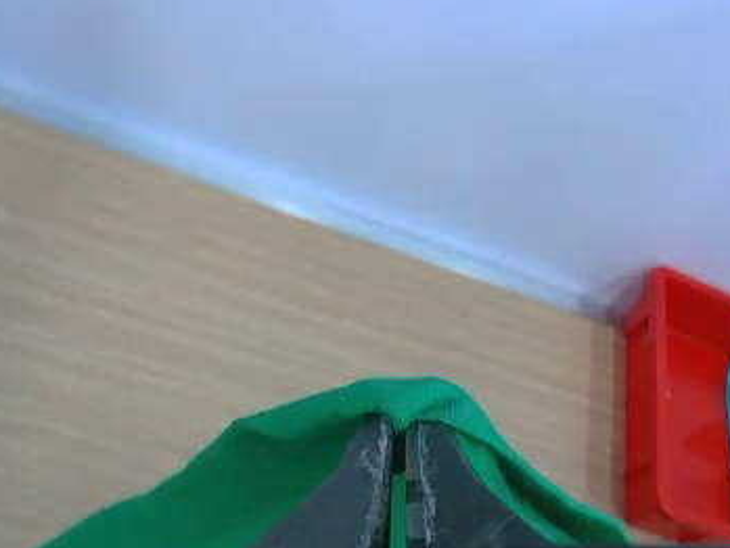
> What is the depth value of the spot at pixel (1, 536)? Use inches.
about 22.9 inches
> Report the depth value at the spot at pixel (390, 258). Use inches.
about 33.2 inches
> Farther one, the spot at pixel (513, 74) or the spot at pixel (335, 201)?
the spot at pixel (335, 201)
